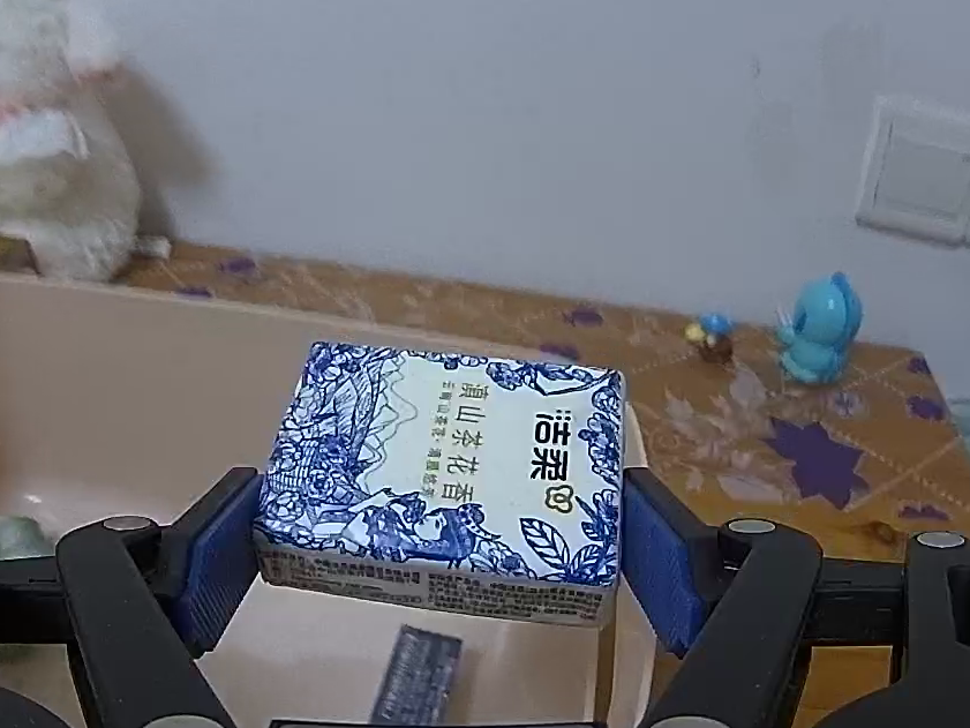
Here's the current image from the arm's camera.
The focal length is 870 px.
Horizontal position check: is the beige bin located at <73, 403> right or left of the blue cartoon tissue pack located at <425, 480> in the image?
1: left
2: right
1
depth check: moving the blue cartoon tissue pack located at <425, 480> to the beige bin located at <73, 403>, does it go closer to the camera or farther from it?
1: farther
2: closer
1
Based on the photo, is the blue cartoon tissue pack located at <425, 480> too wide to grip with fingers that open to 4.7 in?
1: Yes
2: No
2
